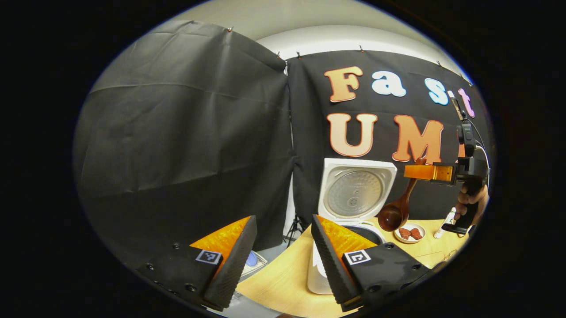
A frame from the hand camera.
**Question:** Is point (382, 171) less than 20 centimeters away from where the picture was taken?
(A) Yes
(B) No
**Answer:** B

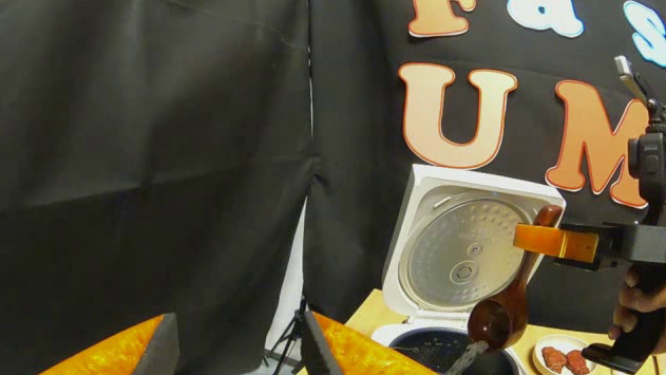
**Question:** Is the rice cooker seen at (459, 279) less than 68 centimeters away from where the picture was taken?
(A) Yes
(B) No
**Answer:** A

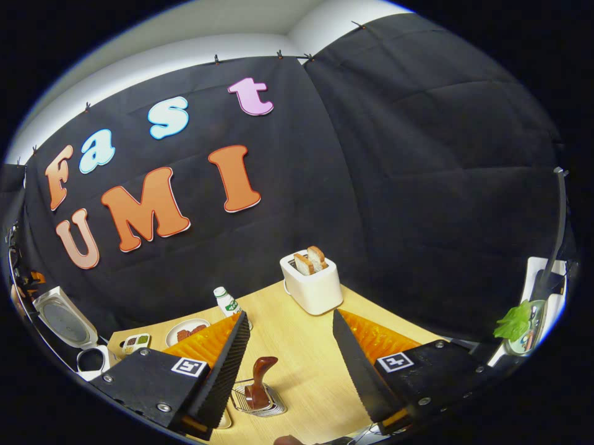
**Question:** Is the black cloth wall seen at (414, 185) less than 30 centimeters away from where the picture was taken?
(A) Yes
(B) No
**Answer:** B

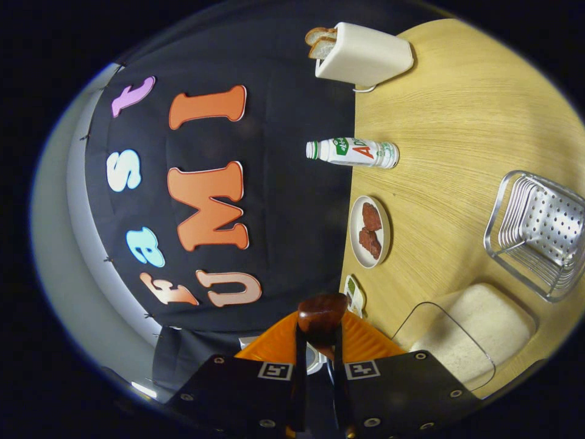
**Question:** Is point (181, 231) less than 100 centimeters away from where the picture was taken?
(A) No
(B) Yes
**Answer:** B

